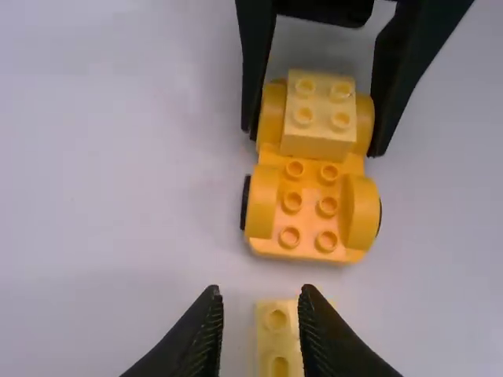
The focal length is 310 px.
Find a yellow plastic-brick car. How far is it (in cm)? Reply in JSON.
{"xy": [311, 207], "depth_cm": 13.9}
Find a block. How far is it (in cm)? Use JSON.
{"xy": [320, 110], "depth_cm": 13.6}
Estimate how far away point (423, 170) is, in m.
0.174
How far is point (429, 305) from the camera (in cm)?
14.6
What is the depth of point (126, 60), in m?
0.191
